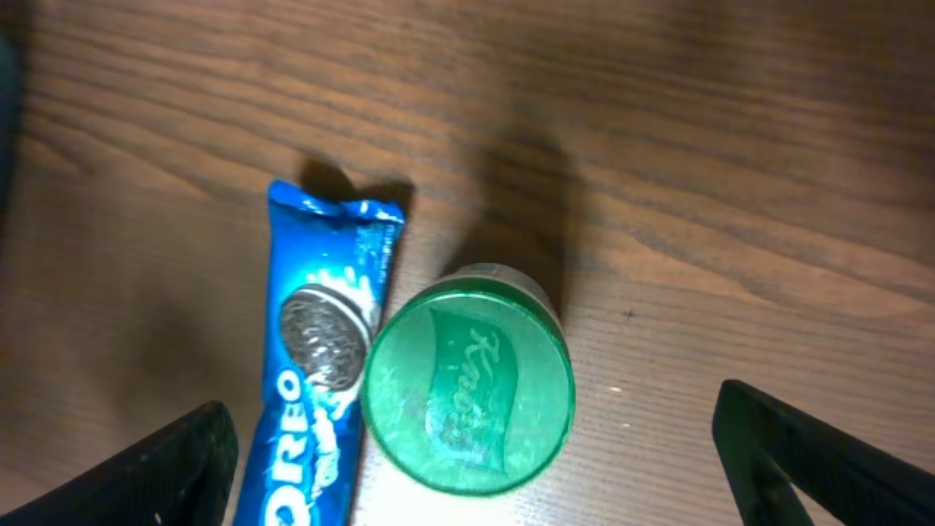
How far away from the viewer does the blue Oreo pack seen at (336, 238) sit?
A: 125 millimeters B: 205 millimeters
B
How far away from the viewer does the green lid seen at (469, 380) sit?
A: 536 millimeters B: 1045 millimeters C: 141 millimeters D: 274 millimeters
C
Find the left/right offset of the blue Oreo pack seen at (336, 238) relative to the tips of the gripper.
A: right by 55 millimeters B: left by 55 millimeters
B
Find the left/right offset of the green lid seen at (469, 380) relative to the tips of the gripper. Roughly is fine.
Right by 2 millimeters
